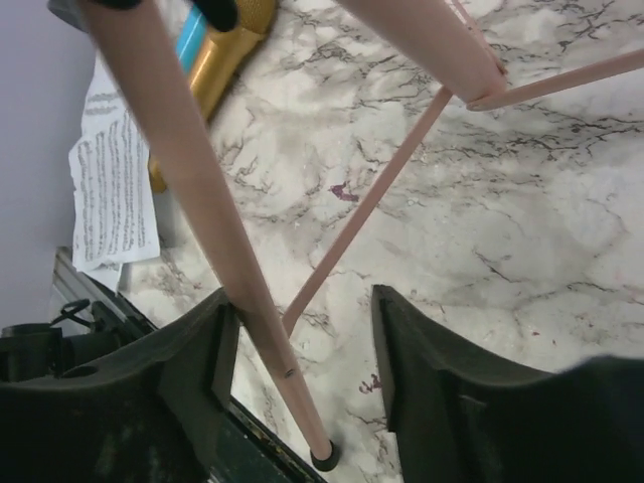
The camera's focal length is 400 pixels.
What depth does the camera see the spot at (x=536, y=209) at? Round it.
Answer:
20 cm.
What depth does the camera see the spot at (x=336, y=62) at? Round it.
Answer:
29 cm.
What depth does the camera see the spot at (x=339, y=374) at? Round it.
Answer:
28 cm.
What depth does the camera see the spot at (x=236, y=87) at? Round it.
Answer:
37 cm.
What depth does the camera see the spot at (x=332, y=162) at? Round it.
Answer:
29 cm.
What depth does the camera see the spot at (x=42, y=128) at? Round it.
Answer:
60 cm.
